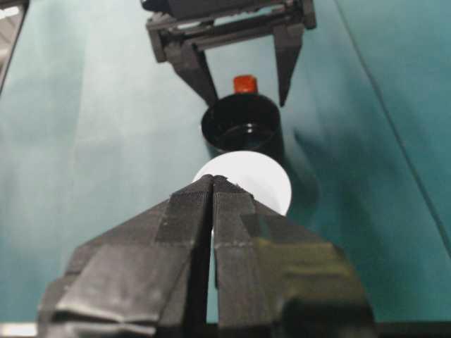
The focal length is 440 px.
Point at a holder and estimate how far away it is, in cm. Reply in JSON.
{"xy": [239, 127], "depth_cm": 43.6}
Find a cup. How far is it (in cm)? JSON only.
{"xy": [257, 179], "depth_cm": 36.9}
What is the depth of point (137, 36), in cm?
60.7
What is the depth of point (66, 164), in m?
0.486
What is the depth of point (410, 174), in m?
0.397
